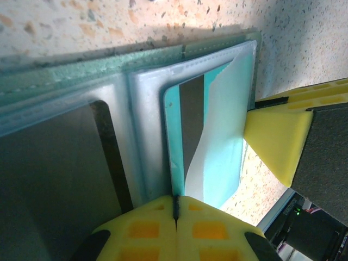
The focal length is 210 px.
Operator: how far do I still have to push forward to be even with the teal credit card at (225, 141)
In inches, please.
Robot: 0.9 inches
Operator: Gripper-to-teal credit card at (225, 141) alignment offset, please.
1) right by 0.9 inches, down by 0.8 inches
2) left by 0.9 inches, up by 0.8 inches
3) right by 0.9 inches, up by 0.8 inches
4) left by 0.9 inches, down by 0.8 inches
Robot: 3
